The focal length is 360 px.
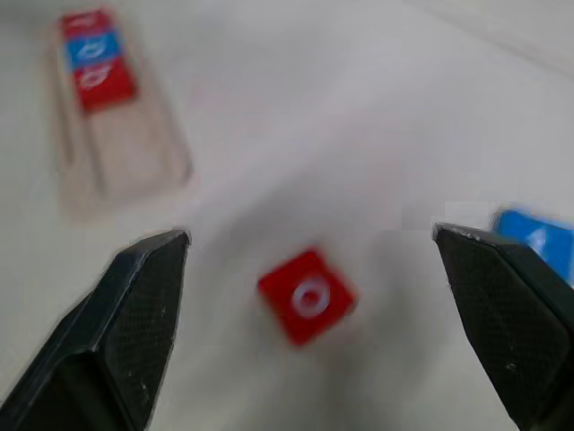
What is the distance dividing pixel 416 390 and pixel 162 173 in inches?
5.77

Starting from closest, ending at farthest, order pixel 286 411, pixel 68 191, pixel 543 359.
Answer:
pixel 543 359 < pixel 286 411 < pixel 68 191

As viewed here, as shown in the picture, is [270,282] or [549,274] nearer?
[549,274]

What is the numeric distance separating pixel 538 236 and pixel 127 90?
223 millimetres

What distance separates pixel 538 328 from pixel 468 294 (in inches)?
0.92

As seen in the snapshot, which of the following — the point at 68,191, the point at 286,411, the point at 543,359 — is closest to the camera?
the point at 543,359

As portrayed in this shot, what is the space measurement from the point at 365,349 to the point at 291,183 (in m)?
0.084

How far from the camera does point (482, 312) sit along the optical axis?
80 mm

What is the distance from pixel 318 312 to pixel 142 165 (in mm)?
116

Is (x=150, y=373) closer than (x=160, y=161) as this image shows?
Yes

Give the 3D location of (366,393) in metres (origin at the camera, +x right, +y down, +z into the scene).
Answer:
(0.029, 0.062, 0.123)

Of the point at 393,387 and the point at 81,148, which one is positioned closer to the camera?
the point at 393,387

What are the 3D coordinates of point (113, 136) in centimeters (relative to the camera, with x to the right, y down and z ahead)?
(-9.2, -4.3, 19.1)

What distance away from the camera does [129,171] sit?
0.589ft

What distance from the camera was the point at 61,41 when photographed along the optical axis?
0.235 meters

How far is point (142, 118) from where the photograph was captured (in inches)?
7.84

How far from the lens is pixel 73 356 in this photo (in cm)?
5.5

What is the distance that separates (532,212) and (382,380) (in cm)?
10.8

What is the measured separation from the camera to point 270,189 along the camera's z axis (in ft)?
0.569

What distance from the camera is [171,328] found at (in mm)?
84

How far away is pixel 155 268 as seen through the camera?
77 millimetres

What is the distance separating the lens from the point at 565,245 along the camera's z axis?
0.151 meters

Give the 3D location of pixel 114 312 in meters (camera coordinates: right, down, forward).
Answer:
(-0.029, 0.017, 0.061)
